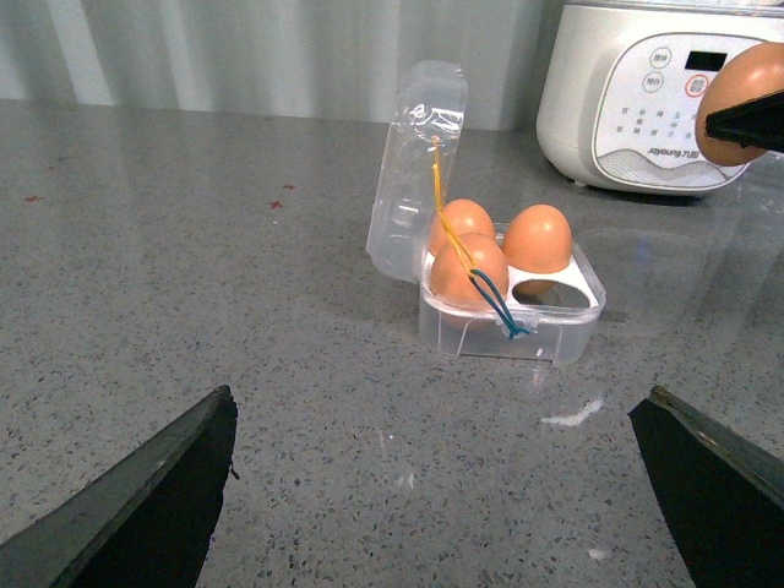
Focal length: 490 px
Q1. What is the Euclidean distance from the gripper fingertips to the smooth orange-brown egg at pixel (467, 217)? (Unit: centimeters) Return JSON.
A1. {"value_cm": 19.8}

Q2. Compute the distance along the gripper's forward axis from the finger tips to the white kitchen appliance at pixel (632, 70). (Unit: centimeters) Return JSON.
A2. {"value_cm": 38.5}

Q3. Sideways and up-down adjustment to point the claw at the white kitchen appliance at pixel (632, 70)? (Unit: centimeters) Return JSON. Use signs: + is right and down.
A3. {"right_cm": 20.1, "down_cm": -3.3}

